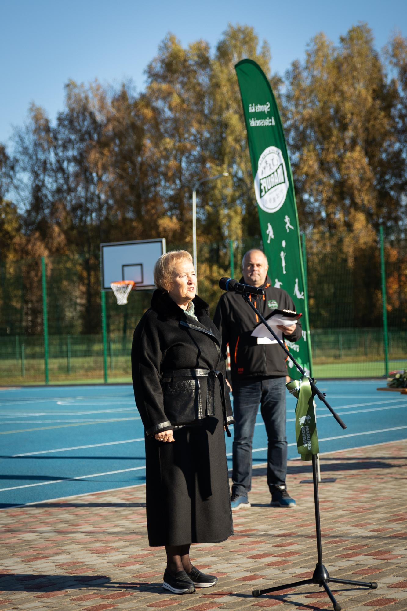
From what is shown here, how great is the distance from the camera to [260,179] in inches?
305

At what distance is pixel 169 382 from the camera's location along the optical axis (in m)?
4.15

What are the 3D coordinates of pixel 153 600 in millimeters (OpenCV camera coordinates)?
(-282, 1662, 4004)

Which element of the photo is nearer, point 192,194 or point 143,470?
point 143,470

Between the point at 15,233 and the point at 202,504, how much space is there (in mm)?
43717

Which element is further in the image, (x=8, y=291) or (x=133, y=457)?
(x=8, y=291)

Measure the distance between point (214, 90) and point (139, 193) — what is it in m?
7.49

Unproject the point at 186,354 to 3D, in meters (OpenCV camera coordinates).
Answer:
(-0.10, 0.29, 4.17)

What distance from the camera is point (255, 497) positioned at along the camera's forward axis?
6.88 metres

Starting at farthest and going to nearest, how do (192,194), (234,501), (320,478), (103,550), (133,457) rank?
(192,194)
(133,457)
(320,478)
(234,501)
(103,550)

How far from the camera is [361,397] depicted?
18703 mm

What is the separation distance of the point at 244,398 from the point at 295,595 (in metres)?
2.48

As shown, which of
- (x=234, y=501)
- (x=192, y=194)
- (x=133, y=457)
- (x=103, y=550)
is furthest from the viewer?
(x=192, y=194)

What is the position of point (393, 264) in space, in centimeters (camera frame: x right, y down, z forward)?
(735, -157, 2744)

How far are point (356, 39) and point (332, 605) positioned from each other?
140 feet

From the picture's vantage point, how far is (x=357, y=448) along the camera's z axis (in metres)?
9.68

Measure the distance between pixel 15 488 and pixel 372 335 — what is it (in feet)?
69.0

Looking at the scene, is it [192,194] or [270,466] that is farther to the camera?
[192,194]

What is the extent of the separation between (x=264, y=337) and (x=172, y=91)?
3882cm

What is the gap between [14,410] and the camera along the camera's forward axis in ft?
61.9

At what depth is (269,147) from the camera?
7.80 metres

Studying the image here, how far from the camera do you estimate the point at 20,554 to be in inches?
203

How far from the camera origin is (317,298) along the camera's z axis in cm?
2908
